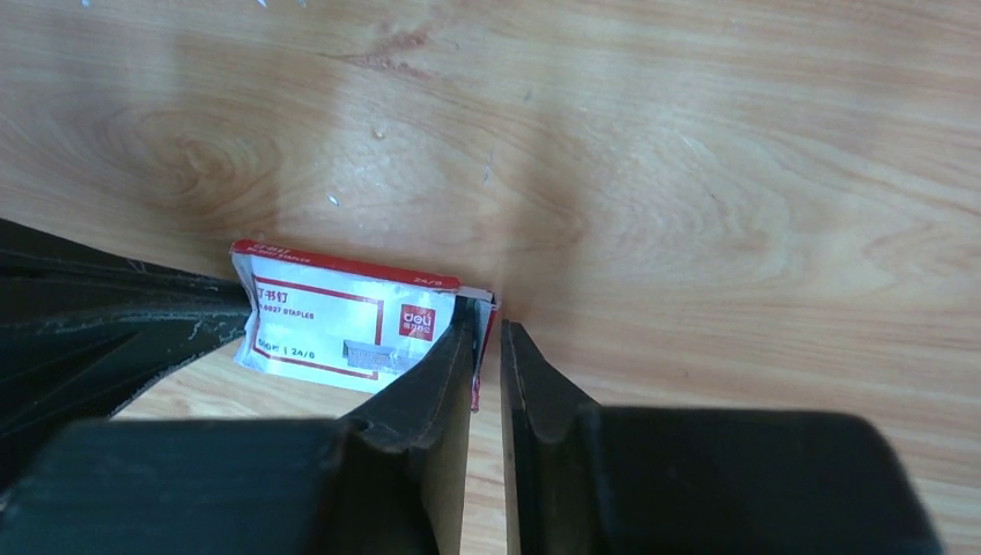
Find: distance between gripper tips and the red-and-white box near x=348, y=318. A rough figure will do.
Roughly 4 centimetres.

